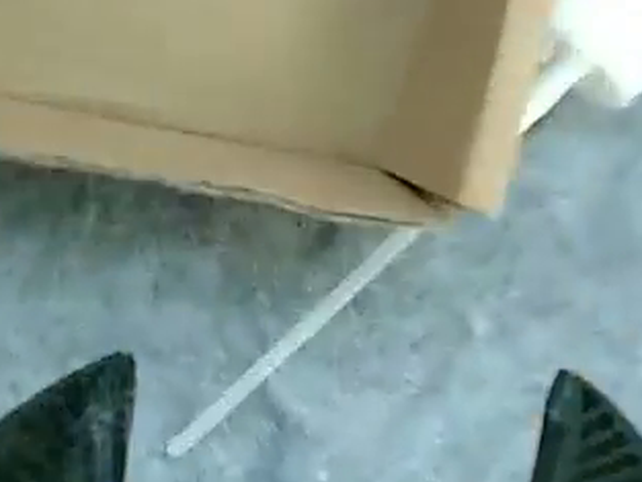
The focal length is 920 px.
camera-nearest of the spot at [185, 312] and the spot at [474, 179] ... spot at [474, 179]
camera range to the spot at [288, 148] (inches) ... 6.5
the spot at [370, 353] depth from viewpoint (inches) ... 6.7
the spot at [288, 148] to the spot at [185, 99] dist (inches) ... 0.8
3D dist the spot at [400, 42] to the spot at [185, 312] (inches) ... 2.4
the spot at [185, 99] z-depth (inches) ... 6.4
